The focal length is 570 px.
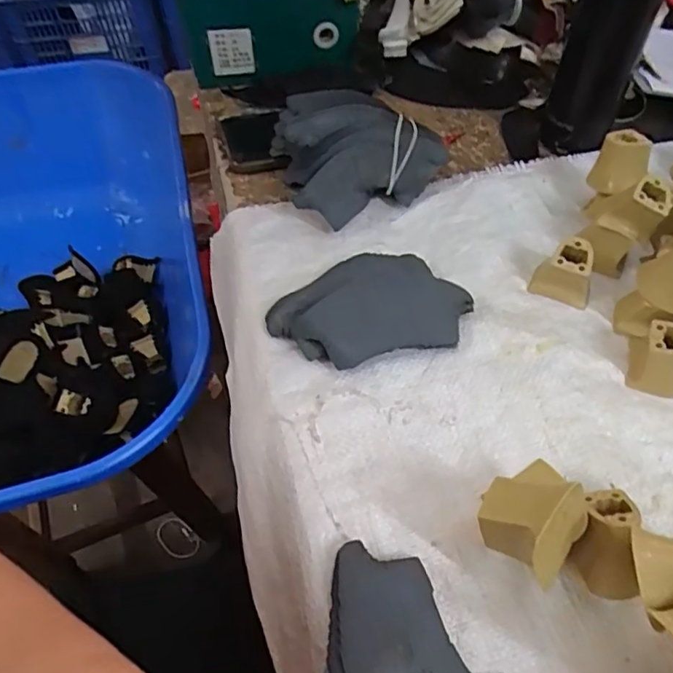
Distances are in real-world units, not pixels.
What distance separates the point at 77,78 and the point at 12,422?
0.472 meters

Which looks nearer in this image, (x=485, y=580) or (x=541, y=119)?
(x=485, y=580)

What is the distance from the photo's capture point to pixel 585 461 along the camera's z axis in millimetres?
345

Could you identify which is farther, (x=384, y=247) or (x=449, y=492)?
(x=384, y=247)

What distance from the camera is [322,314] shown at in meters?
0.379

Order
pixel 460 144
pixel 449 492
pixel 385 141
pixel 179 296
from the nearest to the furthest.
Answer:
pixel 449 492, pixel 385 141, pixel 460 144, pixel 179 296

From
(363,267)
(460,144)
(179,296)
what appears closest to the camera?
(363,267)

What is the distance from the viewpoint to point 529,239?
464 mm

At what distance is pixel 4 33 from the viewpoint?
1.544 metres

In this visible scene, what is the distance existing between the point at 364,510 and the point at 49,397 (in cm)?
36.0

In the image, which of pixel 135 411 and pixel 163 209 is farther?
pixel 163 209

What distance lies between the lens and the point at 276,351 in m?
0.396

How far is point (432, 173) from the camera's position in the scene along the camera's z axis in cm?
48.5

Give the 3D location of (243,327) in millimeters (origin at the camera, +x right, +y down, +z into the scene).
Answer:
(-67, -7, 421)

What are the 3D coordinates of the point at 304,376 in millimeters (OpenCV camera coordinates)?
(-20, 26, 381)

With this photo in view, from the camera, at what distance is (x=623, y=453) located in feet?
1.139

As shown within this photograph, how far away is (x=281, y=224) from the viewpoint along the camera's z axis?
0.464 metres

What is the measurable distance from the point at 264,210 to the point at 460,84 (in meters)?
0.280

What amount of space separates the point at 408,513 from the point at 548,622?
0.294 feet

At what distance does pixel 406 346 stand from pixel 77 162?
645mm

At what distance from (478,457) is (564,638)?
104 mm

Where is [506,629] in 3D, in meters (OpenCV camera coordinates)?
(0.088, 0.150, 0.289)

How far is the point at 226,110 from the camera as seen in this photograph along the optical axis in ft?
1.884
